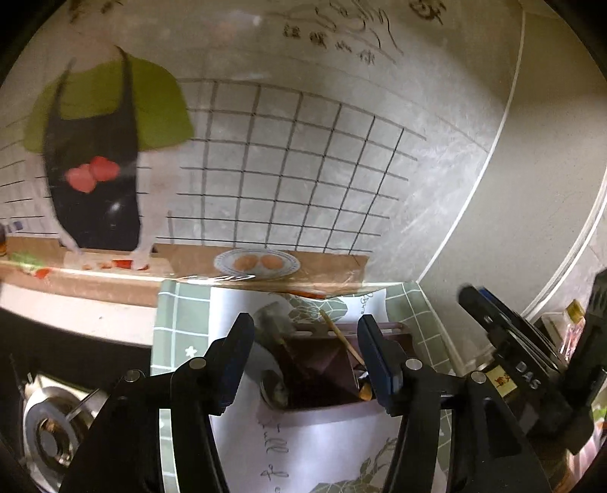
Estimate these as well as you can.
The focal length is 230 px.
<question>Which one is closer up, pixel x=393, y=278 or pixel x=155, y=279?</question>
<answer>pixel x=155, y=279</answer>
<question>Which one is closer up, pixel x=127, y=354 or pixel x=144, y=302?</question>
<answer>pixel x=127, y=354</answer>
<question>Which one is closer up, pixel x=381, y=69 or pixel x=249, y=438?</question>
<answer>pixel x=381, y=69</answer>
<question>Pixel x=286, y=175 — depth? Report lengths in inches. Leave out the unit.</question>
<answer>9.4</answer>
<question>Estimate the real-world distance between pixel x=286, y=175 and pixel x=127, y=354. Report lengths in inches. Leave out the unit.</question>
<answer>12.4</answer>
